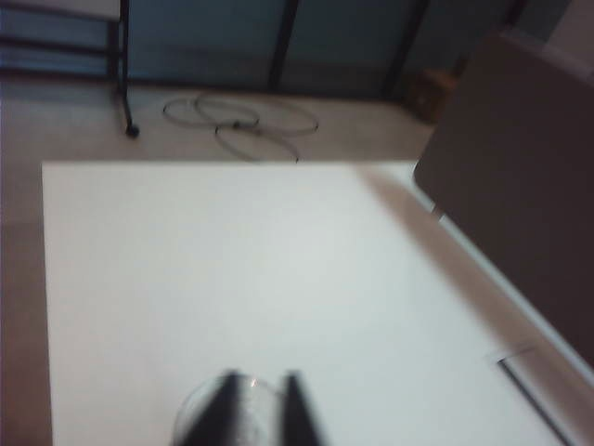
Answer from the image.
In terms of distance to the camera, which is greater: the floor at <243, 117> or point <419, 78>?
[1] the floor at <243, 117>
[2] point <419, 78>
[2]
What's the camera's distance to point <395, 182>?
[1] 0.62 m
[2] 0.97 m
[2]
Say how far the floor at <243, 117> is from point <304, 57>.
[1] 0.49 m
[2] 0.23 m
[3] 0.34 m
[4] 0.71 m
[4]
In this picture, how far from the camera is point <304, 57>?
[1] 4.38 m
[2] 2.98 m
[2]
How much distance lies between point <250, 51> and point <395, 182>, point to point?
[1] 5.62 m
[2] 1.35 m
[3] 2.17 m
[4] 3.49 m
[3]
Along the viewing direction, how far away is point <378, 39>?
[1] 3.11 m
[2] 4.83 m
[3] 7.49 m
[1]
Let me know the depth of point <250, 51>.
[1] 4.90 m
[2] 2.80 m
[2]
Point <434, 203> and point <41, 38>: which is further from the camera?
[1] point <41, 38>
[2] point <434, 203>
[1]
